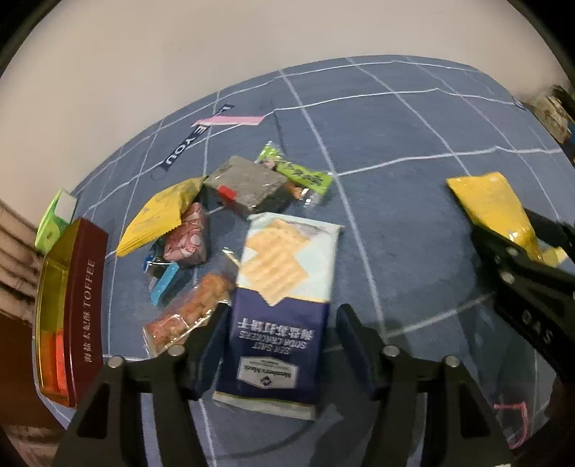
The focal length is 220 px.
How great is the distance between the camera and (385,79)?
0.734 feet

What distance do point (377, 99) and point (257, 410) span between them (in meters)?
0.32

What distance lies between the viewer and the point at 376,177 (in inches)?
6.27

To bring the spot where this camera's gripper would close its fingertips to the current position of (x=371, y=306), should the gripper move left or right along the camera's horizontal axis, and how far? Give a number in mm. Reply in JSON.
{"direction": "right", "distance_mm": 53}

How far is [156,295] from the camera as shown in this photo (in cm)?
15.0

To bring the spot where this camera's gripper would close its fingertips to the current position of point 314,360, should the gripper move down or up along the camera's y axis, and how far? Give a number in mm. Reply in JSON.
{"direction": "down", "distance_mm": 22}

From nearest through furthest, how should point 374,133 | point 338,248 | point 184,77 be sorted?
point 338,248 < point 374,133 < point 184,77

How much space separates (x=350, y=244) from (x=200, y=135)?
0.25m

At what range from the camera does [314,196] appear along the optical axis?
0.15 meters

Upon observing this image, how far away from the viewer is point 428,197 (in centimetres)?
14.0

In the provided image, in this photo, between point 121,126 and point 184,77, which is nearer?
point 184,77

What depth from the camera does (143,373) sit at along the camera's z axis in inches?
2.40

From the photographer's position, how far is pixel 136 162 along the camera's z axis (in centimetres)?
29.2

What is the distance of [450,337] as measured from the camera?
0.10 meters

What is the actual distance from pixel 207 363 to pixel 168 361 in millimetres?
16

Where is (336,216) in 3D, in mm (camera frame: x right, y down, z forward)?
(38, -23, 154)

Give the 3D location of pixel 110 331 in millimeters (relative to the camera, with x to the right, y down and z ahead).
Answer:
(-181, 87, 166)

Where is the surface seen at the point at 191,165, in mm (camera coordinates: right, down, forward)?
(-108, -97, 231)

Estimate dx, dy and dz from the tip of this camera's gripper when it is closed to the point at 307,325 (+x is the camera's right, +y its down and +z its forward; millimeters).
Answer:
(12, 4, -25)

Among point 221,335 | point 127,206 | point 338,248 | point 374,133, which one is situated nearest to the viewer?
point 221,335

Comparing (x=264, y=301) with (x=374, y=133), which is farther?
(x=374, y=133)

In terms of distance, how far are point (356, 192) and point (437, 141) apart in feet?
0.38

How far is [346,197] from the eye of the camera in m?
0.16

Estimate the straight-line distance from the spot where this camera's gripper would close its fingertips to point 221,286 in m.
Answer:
0.04

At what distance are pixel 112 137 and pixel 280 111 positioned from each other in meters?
0.41

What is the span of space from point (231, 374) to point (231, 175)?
137 mm

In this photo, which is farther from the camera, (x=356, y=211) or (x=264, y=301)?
(x=356, y=211)
